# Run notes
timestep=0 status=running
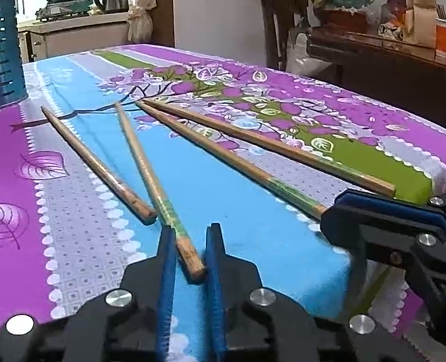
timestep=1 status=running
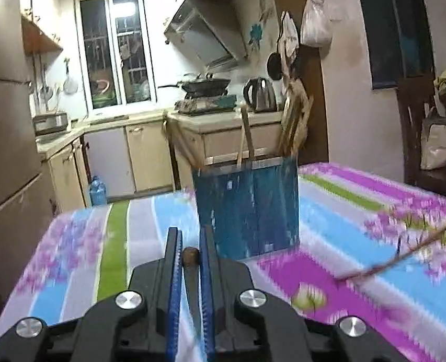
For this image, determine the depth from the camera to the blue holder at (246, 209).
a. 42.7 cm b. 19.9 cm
a.
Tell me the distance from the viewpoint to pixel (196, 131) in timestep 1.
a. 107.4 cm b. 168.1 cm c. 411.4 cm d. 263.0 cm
b.
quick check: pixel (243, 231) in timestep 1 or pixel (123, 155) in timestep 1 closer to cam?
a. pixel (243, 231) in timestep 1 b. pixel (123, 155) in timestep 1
a.
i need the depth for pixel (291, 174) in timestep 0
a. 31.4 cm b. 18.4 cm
b.
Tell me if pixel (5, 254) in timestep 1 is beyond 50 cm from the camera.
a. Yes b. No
a.
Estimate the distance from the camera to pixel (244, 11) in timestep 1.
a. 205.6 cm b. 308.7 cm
a.
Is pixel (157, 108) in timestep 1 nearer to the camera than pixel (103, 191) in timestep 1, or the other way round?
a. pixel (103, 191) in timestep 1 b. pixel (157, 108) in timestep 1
a.
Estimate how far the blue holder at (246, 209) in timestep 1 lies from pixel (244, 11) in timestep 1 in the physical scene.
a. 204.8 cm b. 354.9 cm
a.
